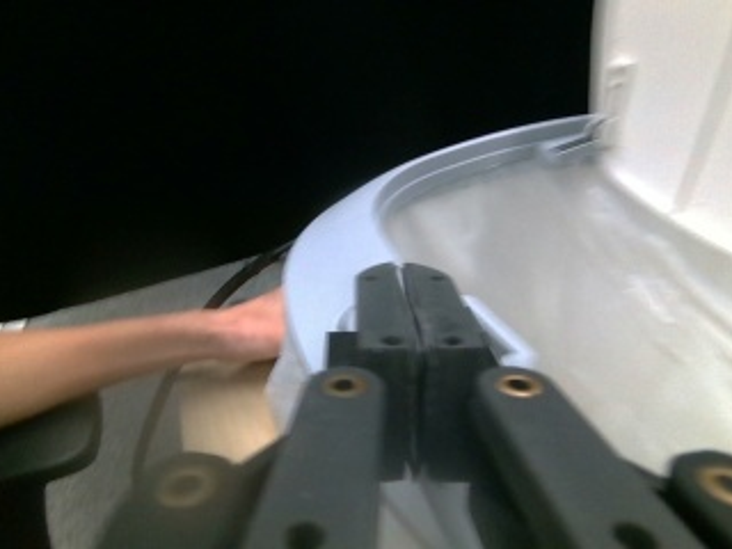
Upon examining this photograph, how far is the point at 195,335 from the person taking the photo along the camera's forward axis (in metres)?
0.409

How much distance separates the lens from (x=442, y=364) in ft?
0.273

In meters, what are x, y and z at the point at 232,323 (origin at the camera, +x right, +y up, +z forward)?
(-0.113, -0.042, 0.419)

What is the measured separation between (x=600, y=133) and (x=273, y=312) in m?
0.294

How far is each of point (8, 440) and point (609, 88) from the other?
1.506ft

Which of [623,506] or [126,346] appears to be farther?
[126,346]

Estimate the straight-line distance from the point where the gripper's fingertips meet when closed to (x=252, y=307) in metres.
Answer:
0.338

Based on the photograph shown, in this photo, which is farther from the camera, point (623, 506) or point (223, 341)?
point (223, 341)

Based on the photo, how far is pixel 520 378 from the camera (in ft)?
0.248

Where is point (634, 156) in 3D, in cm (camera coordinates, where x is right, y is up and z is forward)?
(11.7, 5.1, 21.7)

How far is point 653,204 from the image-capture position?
0.217 metres

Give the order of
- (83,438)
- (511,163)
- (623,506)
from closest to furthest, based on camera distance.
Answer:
1. (623,506)
2. (511,163)
3. (83,438)

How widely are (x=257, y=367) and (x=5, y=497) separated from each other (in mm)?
206

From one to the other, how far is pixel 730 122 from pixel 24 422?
0.480 meters

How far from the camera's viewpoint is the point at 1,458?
360 millimetres

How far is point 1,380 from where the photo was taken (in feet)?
1.197

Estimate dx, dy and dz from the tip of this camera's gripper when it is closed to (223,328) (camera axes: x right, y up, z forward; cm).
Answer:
(-12.7, -3.9, 30.3)

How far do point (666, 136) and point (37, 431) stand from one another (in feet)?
1.481

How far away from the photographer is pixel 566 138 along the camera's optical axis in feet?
0.742

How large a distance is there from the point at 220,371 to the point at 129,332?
91mm

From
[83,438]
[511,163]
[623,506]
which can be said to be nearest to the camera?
[623,506]

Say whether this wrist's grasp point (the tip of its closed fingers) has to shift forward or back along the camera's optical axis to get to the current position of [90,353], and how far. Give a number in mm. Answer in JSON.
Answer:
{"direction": "forward", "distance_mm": 274}

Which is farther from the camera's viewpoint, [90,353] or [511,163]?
[90,353]

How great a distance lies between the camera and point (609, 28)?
0.207 meters

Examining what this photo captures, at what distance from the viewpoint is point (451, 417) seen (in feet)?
0.279

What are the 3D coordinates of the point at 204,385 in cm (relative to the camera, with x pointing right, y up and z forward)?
(-14.4, -9.9, 44.1)

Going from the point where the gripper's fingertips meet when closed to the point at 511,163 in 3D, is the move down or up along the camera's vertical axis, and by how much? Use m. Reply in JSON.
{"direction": "up", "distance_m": 0.057}
